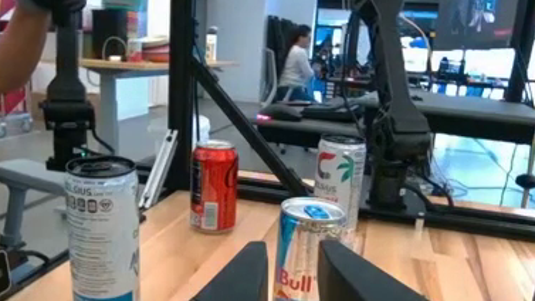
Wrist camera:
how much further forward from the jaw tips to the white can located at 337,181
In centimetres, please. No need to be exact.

Still 41 cm.

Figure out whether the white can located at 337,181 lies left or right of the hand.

Hmm, right.

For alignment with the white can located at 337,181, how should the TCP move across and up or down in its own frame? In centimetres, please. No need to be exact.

You'd move 9 cm to the right and 14 cm down.

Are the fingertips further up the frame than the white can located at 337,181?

No.

